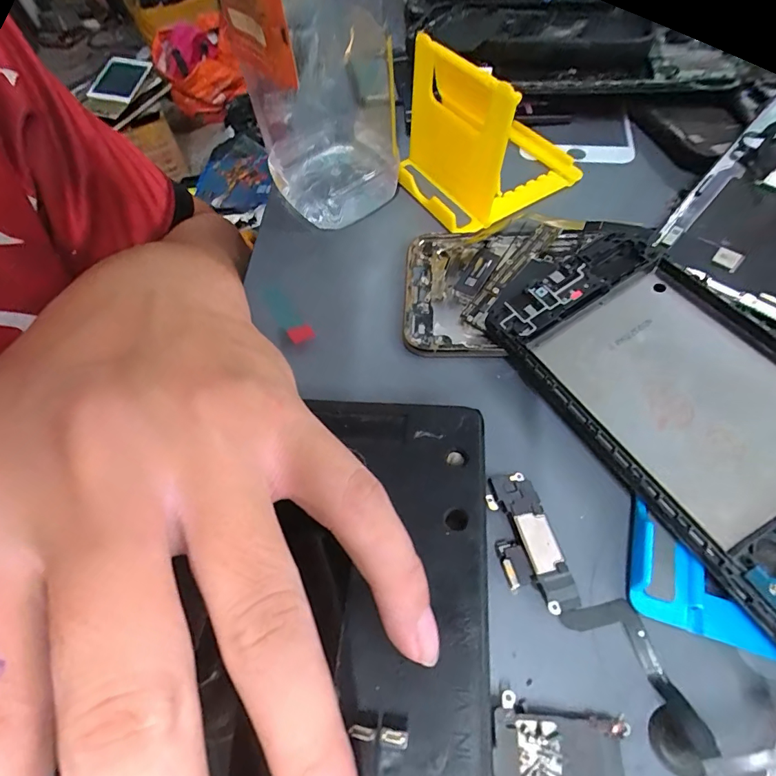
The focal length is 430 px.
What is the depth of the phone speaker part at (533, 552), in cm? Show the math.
Edge pixels: (497, 474), (556, 615)
Real size ~ 5.0 cm
Apparent size = sqrt((556 - 497)**2 + (615 - 474)**2) = 153 px
Distance = focal length * real size / apparent size = 430 * 5.0 / 153 = 14.1 cm
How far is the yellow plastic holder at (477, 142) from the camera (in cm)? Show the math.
Edge pixels: (418, 33), (571, 186)
Real size ~ 11.0 cm
Apparent size = sqrt((571 - 418)**2 + (186 - 33)**2) = 216 px
Distance = focal length * real size / apparent size = 430 * 11.0 / 216 = 21.9 cm
